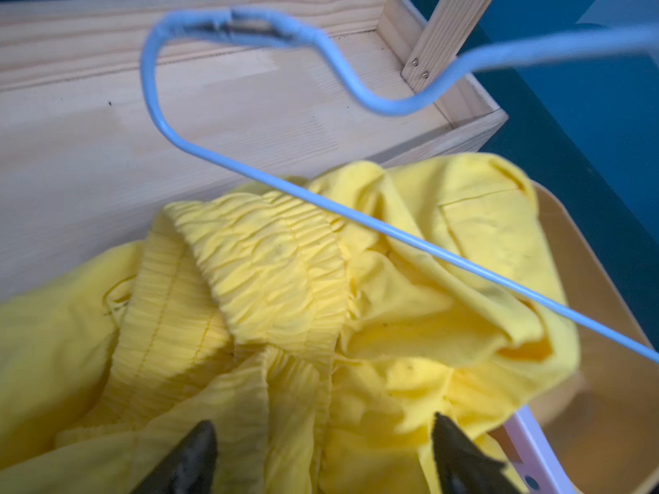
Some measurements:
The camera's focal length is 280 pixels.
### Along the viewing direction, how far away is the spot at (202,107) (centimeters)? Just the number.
26.9

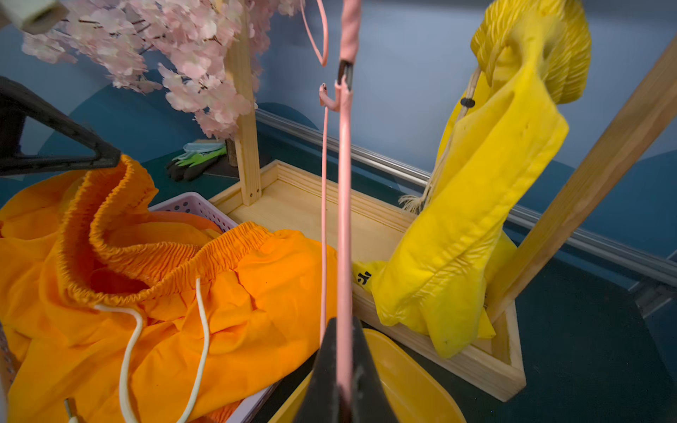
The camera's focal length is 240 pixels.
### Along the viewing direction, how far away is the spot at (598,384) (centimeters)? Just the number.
34.6

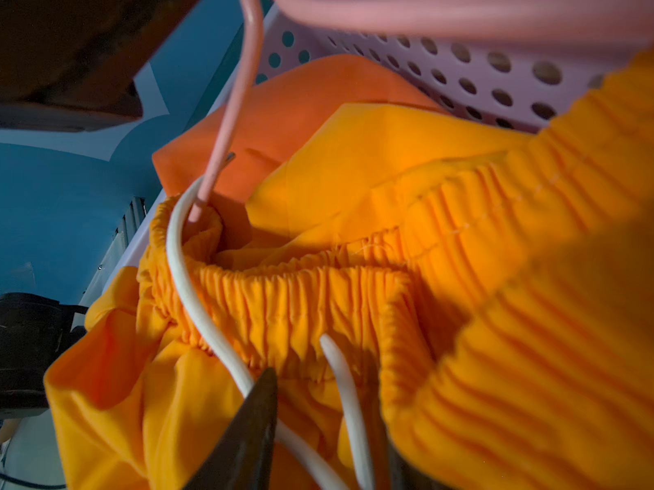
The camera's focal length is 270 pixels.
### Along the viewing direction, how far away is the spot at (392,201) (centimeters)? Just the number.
11.3

